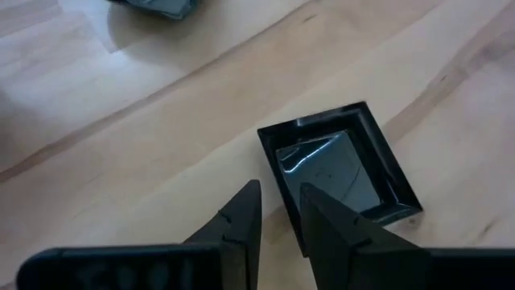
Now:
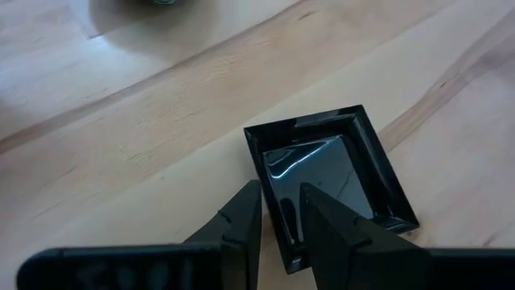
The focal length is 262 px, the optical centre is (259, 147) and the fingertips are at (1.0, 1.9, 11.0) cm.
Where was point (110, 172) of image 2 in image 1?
[137, 175]
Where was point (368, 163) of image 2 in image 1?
[373, 155]
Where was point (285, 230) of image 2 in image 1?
[299, 221]
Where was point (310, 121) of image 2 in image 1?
[316, 119]
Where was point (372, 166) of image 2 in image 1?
[377, 158]
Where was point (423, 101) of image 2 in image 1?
[425, 95]
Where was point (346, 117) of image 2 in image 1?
[351, 113]
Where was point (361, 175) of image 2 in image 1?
[368, 166]
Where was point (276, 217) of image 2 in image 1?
[290, 208]
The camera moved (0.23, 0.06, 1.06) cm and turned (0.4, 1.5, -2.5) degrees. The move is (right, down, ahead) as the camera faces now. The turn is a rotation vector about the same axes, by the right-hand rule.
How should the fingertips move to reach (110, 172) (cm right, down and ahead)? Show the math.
Match in image 1: (137, 175)
Lens distortion: small
Corrected for the turn = (137, 175) rotated by (-0.4, -1.5, 2.5) degrees = (127, 172)
Disparity in x = 127 - 110 = 17 px
Pixels from centre = 127 - 259 = -132 px
Depth = (focal length · move right - pixels from centre · move ahead) / disparity = (262 · 0.23 - (-132) · 1.06) / 17 = (60.26 - (-139.92)) / 17 = 200.18 / 17 = 11.8 cm
Right of the camera = (x - centre x) · depth / focal length = (110 - 259) · 11.8 / 262 = -6.7 cm
Down from the camera = (y - centre y) · depth / focal length = (172 - 147) · 11.8 / 262 = 1.1 cm
Offset = (right, down, depth) - fingertips = (-6.7, 1.1, 11.8) - (1.0, 1.9, 11.0) = (-7.7, -0.8, 0.8) cm
Between the fingers? no
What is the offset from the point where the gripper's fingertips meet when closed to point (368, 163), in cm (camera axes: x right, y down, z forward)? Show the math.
Match in image 1: (373, 155)
Lens distortion: small
Corrected for the turn = (373, 155) rotated by (-0.4, -1.5, 2.5) degrees = (364, 161)
Disparity in x = 364 - 368 = -4 px, too small to triangulate
Depth ≈ 12.4 cm
Right of the camera = (x - centre x) · depth / focal length = (368 - 259) · 12.4 / 262 = 5.2 cm
Down from the camera = (y - centre y) · depth / focal length = (163 - 147) · 12.4 / 262 = 0.8 cm
Offset = (right, down, depth) - fingertips = (5.2, 0.8, 12.4) - (1.0, 1.9, 11.0) = (4.2, -1.1, 1.4) cm
Between the fingers? no
